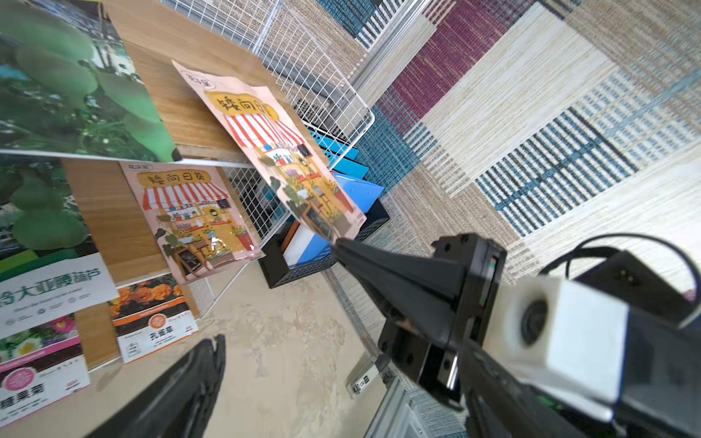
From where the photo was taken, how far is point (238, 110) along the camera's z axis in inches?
8.14

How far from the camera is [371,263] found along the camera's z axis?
0.156m

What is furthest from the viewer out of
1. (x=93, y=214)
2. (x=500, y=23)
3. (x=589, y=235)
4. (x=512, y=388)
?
(x=500, y=23)

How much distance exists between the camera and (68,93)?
0.115 metres

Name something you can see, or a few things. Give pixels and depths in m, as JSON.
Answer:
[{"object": "seed bag", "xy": [281, 144], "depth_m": 0.220}, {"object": "matching pink bag", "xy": [189, 220], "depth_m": 0.306}]

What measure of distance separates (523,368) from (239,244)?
1.032 ft

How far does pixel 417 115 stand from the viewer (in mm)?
657

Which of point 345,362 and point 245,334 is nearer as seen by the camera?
point 245,334

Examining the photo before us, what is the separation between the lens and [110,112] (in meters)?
0.124

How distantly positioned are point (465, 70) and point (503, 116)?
0.452ft

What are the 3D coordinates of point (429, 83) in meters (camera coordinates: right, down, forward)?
(0.235, -0.312, 0.631)

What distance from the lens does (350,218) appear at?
8.53 inches

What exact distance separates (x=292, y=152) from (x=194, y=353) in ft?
0.578

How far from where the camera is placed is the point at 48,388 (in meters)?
0.311

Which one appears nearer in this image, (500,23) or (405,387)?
(500,23)

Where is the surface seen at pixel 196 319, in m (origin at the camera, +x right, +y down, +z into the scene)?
(-0.271, 0.191, 0.467)

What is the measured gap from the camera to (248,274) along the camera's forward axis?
61.1 centimetres

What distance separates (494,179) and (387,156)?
279 millimetres
